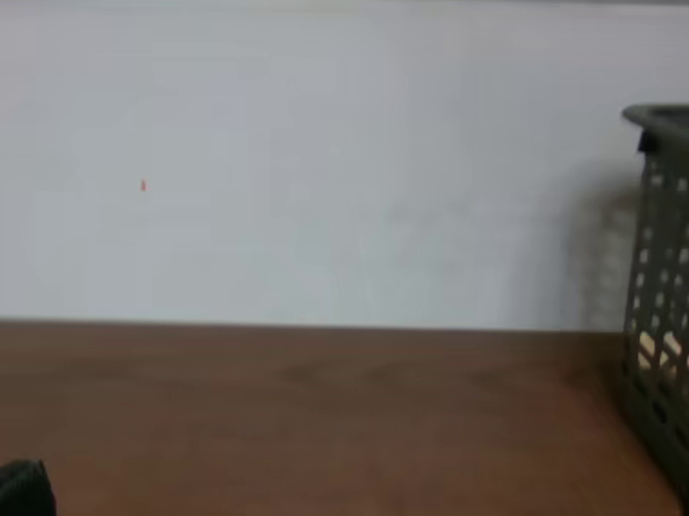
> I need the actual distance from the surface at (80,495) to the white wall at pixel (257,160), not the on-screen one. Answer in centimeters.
Roughly 36.2 centimeters.
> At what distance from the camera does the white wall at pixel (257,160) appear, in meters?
Roughly 0.633 meters from the viewpoint.
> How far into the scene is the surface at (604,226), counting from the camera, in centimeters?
The depth is 66.5 centimeters.
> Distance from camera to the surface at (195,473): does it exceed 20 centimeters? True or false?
True
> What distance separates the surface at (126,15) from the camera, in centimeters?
Close to 58.0 centimeters.
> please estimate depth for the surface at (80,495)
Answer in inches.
17.5 inches, roughly.
